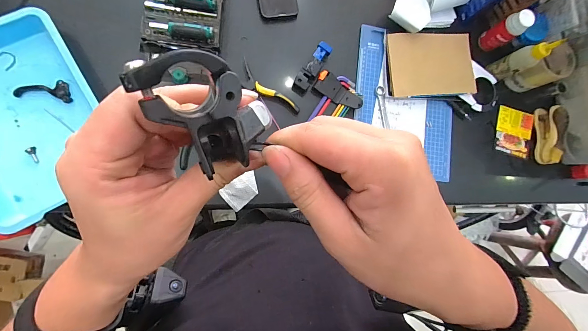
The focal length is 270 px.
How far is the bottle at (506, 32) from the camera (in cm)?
57.7
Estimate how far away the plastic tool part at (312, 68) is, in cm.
54.8
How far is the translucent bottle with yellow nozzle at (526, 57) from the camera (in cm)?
54.3
